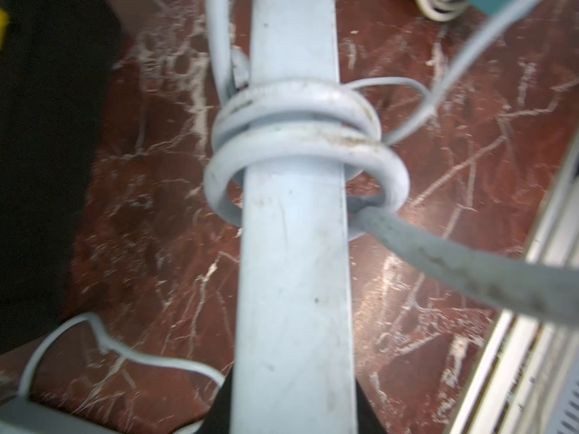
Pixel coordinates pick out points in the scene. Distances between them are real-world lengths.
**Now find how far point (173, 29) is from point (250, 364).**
Estimated: 36.2 centimeters.

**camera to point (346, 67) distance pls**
It's about 29.6 centimeters away.

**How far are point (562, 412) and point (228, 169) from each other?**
Close to 44.0 centimeters.

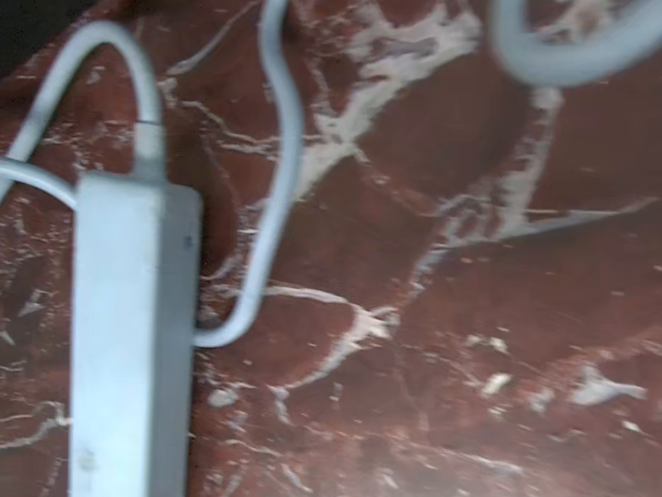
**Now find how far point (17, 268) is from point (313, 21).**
Estimated: 17.7 centimeters.

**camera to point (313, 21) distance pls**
It's about 22.2 centimeters away.

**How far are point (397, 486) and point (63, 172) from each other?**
Close to 20.2 centimeters.

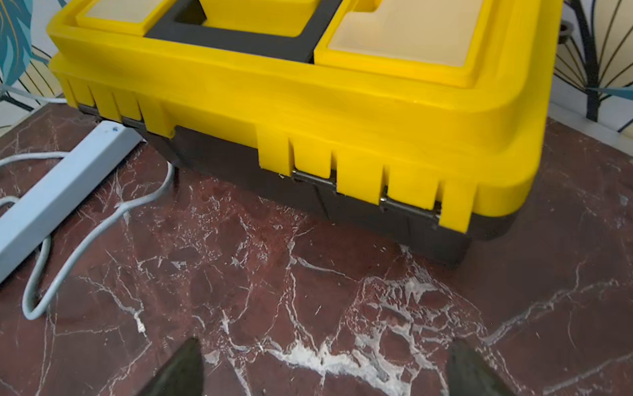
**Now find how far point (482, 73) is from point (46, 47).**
Estimated: 70.0 centimeters.

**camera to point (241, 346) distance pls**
It's about 29.4 centimeters away.

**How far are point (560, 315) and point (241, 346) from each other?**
Close to 24.7 centimeters.

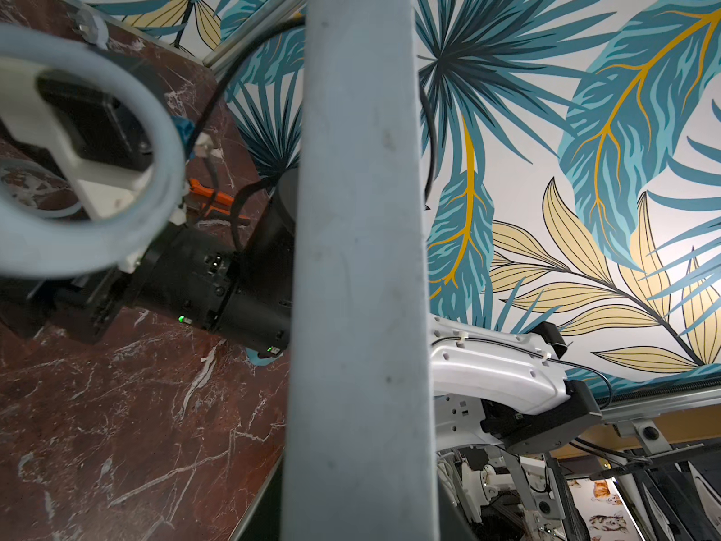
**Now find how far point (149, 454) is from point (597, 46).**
Estimated: 88.4 centimeters.

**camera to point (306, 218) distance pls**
It's about 6.1 centimeters away.

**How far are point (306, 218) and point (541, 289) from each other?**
Close to 72.4 centimeters.

